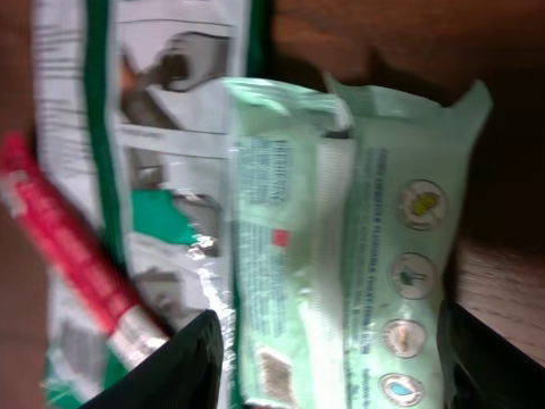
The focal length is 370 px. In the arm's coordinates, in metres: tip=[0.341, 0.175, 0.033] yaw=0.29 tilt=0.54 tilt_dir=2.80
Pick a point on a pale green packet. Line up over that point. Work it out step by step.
Pale green packet: pixel (294, 168)
Going straight down, the gripper lands at: (341, 316)
Gap right in the picture ≈ -0.016 m
Gap up in the picture ≈ 0.042 m
Picture right, in the arm's axes = (cos(yaw), sin(yaw)) = (cos(0.29), sin(0.29)) = (0.958, 0.286)
Picture up, in the arm's axes = (-sin(yaw), cos(yaw)) = (-0.286, 0.958)
Move = gap right * picture right + gap up * picture up = -0.016 * (0.958, 0.286) + 0.042 * (-0.286, 0.958) = (-0.027, 0.036) m
Target = tip + move = (0.341, 0.175) + (-0.027, 0.036) = (0.314, 0.211) m
Length of the move = sqrt((-0.027)^2 + 0.036^2) = 0.045 m
Lined up before the move (within 0.02 m)? 0.045 >= 0.02, so no
